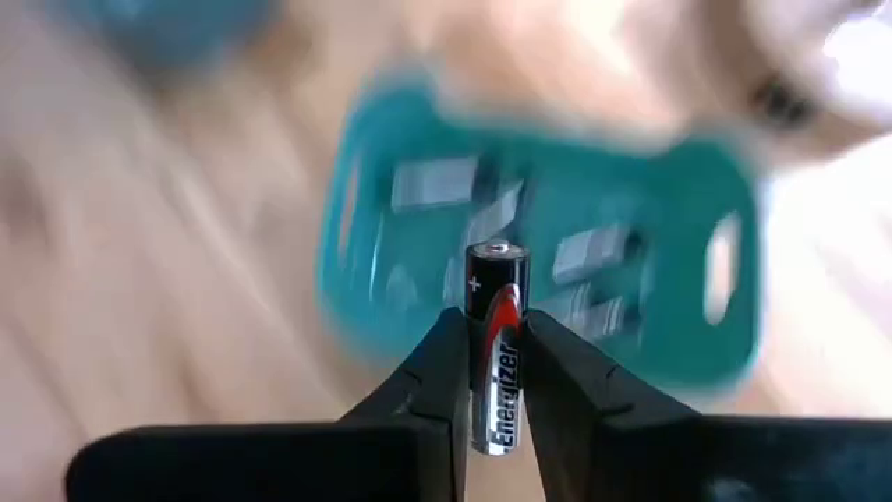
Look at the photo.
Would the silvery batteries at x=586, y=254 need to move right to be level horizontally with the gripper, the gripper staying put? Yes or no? no
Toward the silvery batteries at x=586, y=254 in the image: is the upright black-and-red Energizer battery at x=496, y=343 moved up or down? up
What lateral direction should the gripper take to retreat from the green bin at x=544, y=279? left
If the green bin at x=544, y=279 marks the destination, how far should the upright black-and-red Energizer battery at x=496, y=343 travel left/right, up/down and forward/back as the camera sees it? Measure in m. right 0.032, then up 0.006, then forward 0.116
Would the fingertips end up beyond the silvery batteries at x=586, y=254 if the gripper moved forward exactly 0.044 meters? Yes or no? no
